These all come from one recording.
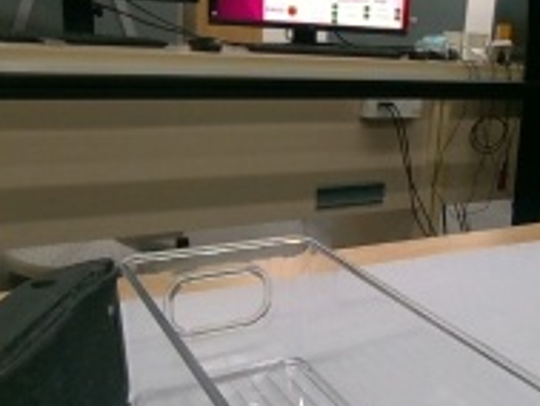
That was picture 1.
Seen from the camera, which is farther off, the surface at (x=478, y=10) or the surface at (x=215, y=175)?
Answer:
The surface at (x=478, y=10)
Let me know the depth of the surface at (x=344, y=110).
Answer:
5.3 feet
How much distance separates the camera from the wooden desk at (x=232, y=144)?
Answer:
5.1 feet
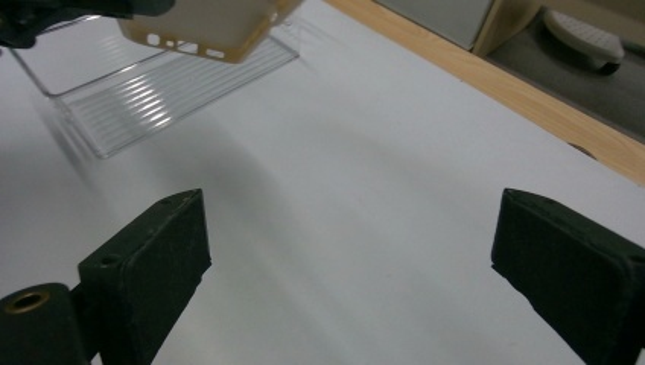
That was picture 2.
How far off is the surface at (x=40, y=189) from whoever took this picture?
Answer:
0.9 feet
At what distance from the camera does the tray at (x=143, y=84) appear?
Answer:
1.2 feet
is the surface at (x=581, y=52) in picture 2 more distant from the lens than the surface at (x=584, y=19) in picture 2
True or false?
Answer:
True
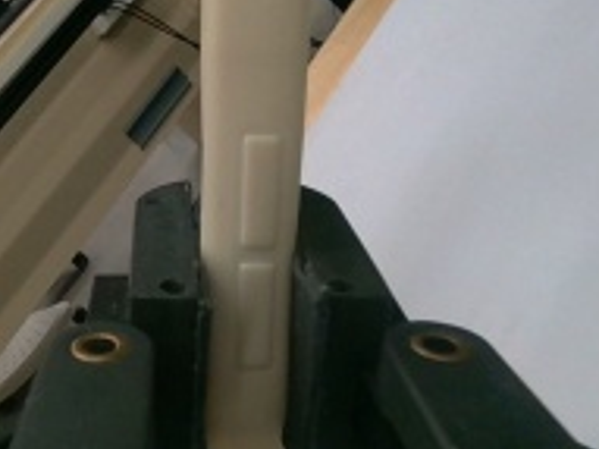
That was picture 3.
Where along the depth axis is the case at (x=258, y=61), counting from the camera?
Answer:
0.3 feet
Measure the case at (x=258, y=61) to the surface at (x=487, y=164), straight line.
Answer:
1.0 feet
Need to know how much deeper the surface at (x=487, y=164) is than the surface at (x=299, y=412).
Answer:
0.9 feet
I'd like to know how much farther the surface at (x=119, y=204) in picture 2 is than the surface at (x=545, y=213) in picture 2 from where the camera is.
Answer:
0.7 feet
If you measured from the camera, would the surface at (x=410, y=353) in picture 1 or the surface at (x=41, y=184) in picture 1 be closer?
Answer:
The surface at (x=410, y=353) in picture 1
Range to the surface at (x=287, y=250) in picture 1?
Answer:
1.0 feet
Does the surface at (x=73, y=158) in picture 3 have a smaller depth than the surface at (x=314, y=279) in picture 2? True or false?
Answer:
False
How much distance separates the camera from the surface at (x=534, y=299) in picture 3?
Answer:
1.0 feet
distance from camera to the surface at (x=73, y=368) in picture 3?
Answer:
0.2 feet
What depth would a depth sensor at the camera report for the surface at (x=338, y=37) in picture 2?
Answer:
1.4 feet
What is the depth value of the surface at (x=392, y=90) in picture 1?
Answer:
4.3 feet
